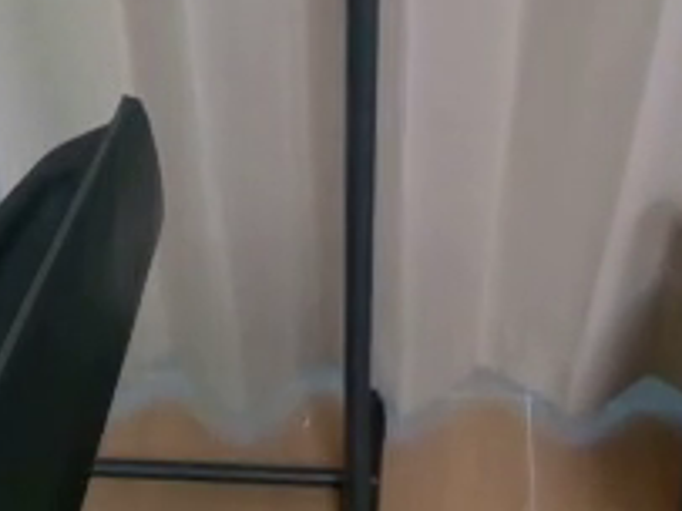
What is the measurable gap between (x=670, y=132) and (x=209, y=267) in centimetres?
47.0

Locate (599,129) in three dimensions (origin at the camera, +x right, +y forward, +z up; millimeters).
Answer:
(243, 1000, 118)

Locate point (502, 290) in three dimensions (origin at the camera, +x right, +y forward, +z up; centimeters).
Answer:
(18.1, 120.3, -3.8)

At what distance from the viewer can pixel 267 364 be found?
1.222 meters

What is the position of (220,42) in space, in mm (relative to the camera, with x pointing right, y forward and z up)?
(-102, 956, 185)

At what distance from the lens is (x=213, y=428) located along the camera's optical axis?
1.263m

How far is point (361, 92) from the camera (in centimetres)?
75.6

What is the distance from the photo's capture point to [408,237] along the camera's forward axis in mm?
1067

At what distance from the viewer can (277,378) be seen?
1.248 meters

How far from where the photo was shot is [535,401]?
1.272 meters

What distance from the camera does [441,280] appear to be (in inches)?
44.64

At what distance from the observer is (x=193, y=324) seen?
3.936 feet

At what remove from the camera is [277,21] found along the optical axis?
982mm

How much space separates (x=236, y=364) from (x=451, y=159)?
1.103ft

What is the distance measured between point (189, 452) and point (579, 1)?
2.122 ft
